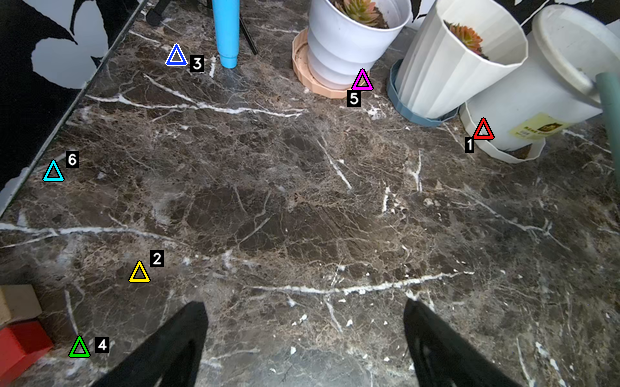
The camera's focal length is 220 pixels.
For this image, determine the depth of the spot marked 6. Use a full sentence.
Along the camera's viewing axis, the spot marked 6 is 24.2 cm out.
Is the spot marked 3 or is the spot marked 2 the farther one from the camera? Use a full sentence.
Comparing how far the spot marked 3 and the spot marked 2 are from the camera, the farther is the spot marked 3.
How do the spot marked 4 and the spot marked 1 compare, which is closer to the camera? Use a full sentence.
Between the spot marked 1 and the spot marked 4, the nearer to the camera turns out to be the spot marked 4.
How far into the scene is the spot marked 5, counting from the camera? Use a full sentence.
From where the picture was taken, the spot marked 5 is about 36.0 cm away.
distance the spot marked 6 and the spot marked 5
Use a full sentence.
The 3D distance between the spot marked 6 and the spot marked 5 comes to 42.4 cm.
